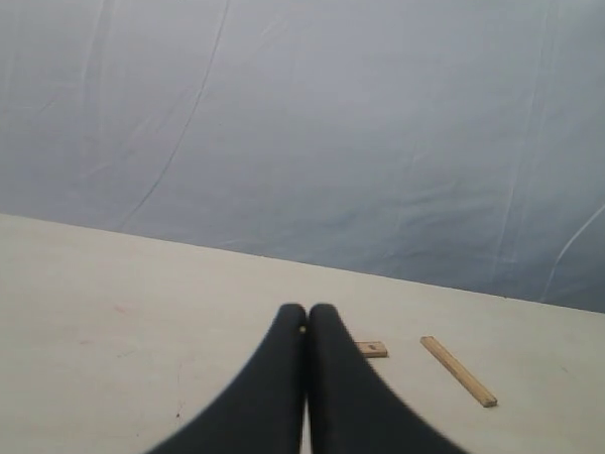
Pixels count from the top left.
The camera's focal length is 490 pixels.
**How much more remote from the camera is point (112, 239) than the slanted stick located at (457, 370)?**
10 centimetres

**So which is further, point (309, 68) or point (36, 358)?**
point (309, 68)

